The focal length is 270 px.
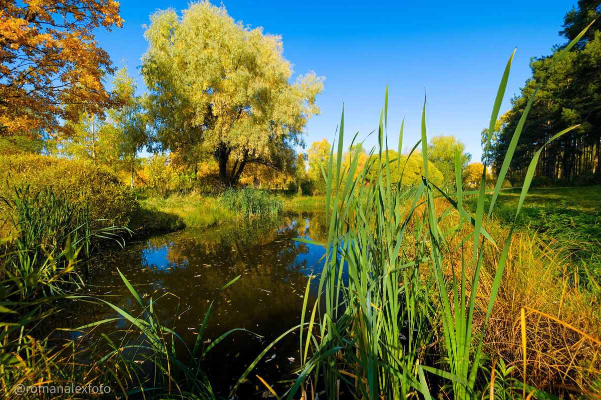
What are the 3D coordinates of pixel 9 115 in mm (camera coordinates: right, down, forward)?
(-7036, -2042, 6477)

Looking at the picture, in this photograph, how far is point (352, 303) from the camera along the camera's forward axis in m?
1.43

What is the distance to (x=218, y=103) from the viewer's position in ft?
38.7

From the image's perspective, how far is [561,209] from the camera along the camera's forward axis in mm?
4125

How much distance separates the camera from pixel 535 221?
3.55 meters

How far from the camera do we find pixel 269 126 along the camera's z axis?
40.4ft

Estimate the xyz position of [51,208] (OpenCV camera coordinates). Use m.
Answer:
(-3.23, 0.11, 3.48)

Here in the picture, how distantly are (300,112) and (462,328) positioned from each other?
12.7 m

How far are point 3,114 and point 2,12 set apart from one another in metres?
2.23

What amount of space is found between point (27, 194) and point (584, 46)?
2234 cm

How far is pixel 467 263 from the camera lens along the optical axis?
8.54 feet

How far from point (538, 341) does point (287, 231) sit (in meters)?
6.64

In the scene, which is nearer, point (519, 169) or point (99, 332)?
point (99, 332)

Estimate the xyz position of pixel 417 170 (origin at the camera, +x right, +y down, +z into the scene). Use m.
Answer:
(6.63, -1.69, 15.17)

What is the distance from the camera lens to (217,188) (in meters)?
13.2

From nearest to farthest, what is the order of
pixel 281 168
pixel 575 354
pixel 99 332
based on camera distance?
pixel 575 354
pixel 99 332
pixel 281 168

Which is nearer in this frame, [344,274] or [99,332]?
[99,332]

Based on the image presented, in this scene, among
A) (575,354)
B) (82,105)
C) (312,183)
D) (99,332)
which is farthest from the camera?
(312,183)

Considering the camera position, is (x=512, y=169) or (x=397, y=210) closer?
(x=397, y=210)

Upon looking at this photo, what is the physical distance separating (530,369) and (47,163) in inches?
303

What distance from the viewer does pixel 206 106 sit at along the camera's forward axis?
12.1 m

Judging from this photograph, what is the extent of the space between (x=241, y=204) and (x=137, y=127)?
6787 mm

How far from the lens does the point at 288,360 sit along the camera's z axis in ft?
7.47
